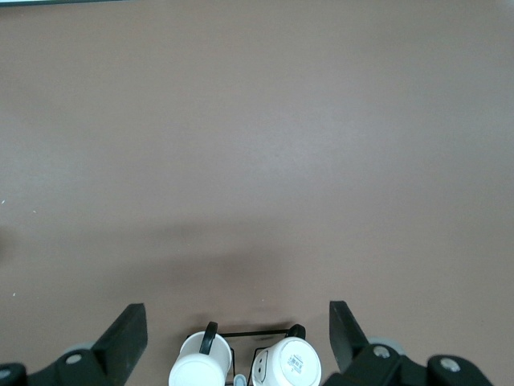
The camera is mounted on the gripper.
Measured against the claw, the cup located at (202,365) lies left.
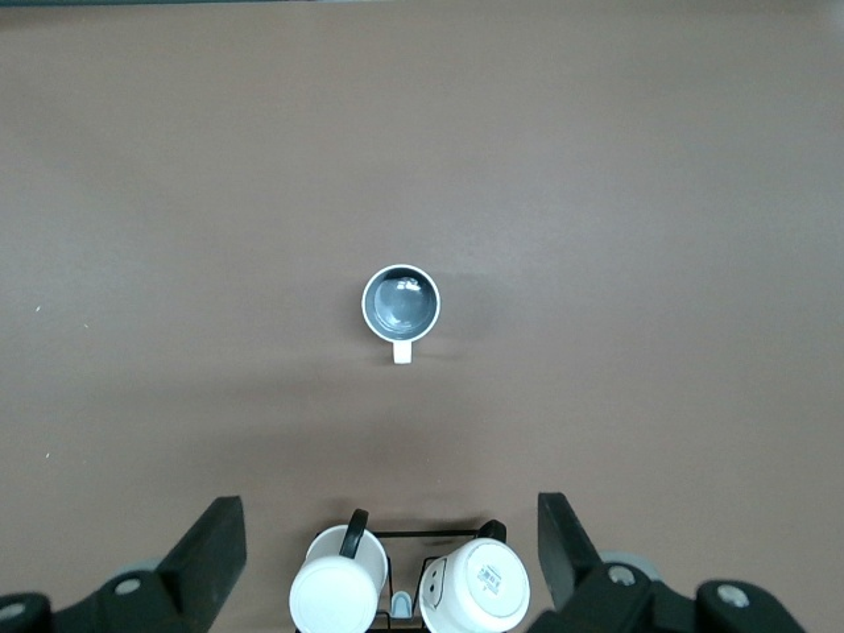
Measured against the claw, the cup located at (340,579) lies left.
